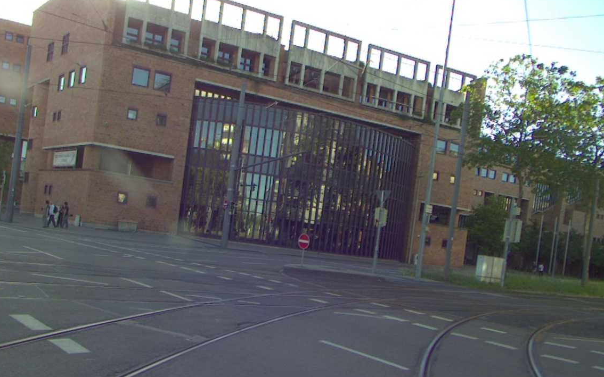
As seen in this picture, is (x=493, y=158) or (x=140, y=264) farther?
(x=493, y=158)

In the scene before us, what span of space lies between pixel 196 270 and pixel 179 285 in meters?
4.76

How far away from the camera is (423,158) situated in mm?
56061

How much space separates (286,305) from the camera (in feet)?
36.8

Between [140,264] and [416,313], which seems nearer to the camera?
[416,313]

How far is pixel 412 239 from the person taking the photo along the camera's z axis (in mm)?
55137

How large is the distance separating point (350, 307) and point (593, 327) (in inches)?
324

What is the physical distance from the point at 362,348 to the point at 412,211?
48.8 meters

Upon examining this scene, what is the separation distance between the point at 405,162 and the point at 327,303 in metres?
42.8

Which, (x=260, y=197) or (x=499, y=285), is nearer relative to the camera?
(x=499, y=285)

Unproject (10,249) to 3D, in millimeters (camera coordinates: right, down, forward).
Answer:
(-8549, 1688, 14485)

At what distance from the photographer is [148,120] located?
4265 centimetres

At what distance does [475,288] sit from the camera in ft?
87.6

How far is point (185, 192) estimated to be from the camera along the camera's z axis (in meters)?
44.4

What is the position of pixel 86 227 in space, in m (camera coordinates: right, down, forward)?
(-17.15, 2.90, 40.06)

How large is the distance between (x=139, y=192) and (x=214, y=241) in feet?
24.4

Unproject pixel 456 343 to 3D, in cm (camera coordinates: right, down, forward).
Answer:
(274, 268, 958)

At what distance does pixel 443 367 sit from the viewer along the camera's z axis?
7231 mm

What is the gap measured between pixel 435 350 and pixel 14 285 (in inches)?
285

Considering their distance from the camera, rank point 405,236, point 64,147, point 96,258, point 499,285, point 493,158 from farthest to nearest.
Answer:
1. point 405,236
2. point 64,147
3. point 493,158
4. point 499,285
5. point 96,258

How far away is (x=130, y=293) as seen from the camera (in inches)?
378

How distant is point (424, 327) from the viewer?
35.9 feet

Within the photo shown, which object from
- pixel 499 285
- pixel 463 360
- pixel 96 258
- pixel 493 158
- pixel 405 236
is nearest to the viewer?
pixel 463 360
